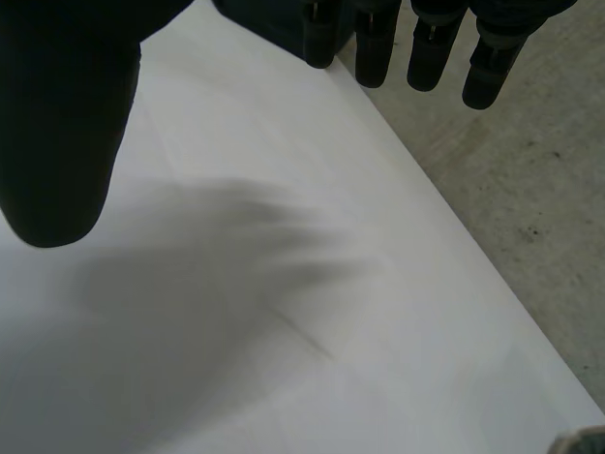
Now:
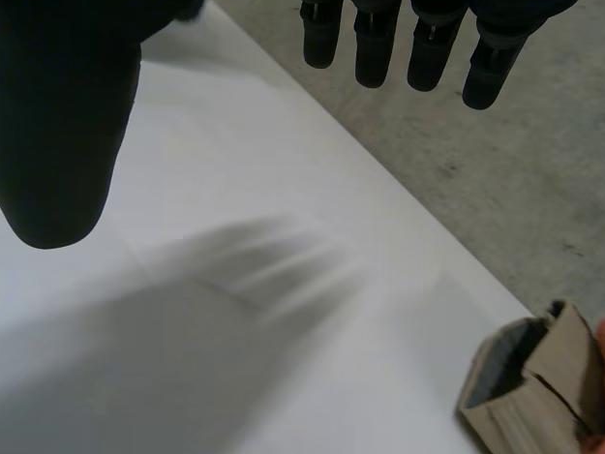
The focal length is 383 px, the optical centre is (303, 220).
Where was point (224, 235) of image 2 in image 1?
[300, 263]
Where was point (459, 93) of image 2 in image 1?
[557, 155]
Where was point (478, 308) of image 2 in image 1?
[548, 396]
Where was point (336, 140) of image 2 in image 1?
[414, 181]
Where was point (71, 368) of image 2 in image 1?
[134, 384]
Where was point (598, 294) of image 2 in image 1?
out of view
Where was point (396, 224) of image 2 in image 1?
[467, 281]
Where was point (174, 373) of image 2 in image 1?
[235, 412]
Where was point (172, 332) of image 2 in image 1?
[239, 363]
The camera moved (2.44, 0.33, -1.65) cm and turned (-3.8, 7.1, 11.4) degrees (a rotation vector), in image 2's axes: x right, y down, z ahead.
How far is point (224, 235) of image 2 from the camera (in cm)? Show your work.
In image 1: (300, 263)
Lens distortion: small
Without the rotation = (300, 263) rotated by (3.8, -7.1, -11.4) degrees = (259, 242)
Parallax in x = 259 - 224 = 35 px
Pixels from centre = 259 - 303 = -44 px
Depth = (focal length * move right - pixels from centre * move ahead) / parallax = (383 * 2.44 - (-44) * (-1.65)) / 35 = (934.52 - 72.6) / 35 = 861.92 / 35 = 24.6 cm
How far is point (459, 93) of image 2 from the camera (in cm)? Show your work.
In image 1: (557, 155)
Lens distortion: small
Without the rotation = (557, 155) rotated by (3.8, -7.1, -11.4) degrees = (479, 92)
Parallax in x = 479 - 459 = 20 px
Pixels from centre = 479 - 303 = 176 px
Depth = (focal length * move right - pixels from centre * move ahead) / parallax = (383 * 2.44 - 176 * (-1.65)) / 20 = (934.52 - (-290.4)) / 20 = 1224.92 / 20 = 61.2 cm
